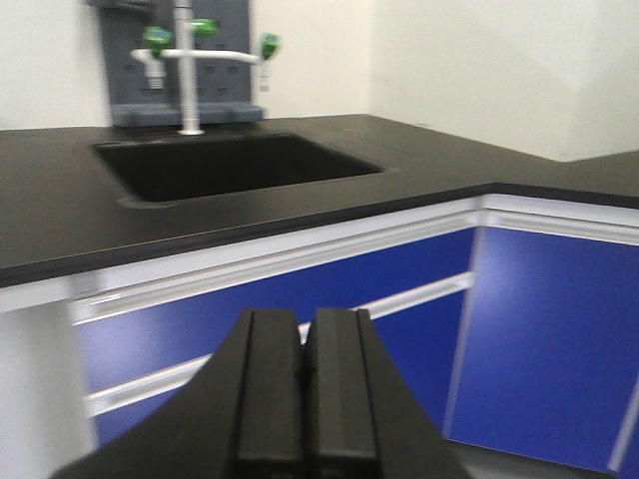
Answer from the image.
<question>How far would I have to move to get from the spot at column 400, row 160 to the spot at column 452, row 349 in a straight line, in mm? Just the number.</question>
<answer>453</answer>
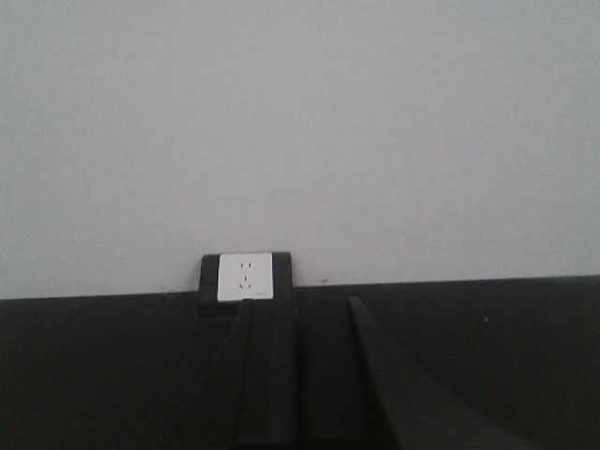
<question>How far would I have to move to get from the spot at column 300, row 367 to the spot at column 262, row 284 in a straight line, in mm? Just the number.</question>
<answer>657</answer>
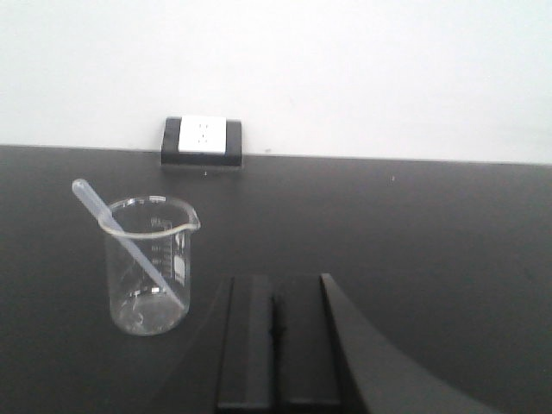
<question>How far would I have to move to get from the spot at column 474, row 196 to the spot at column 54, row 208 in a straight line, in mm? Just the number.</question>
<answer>675</answer>
